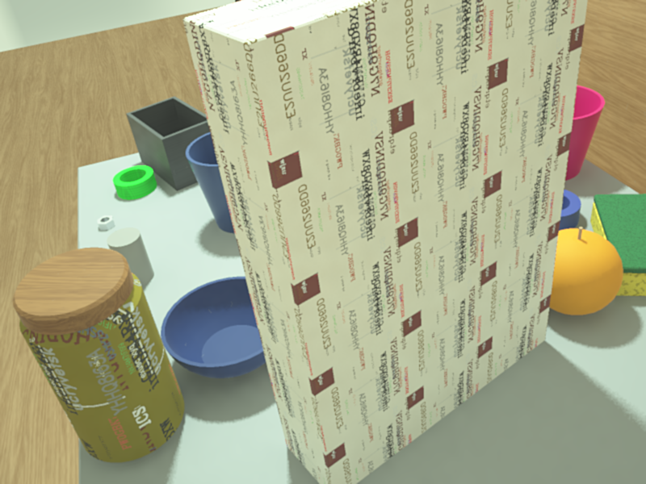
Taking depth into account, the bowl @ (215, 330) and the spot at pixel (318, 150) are 29 centimeters apart.
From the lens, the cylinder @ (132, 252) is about 57 centimeters away.
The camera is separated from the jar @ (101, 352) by 37 centimeters.
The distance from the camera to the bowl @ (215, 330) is 52 centimeters.
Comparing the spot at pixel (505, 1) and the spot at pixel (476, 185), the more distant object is the spot at pixel (476, 185).
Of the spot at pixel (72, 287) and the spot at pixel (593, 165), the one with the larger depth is the spot at pixel (593, 165).
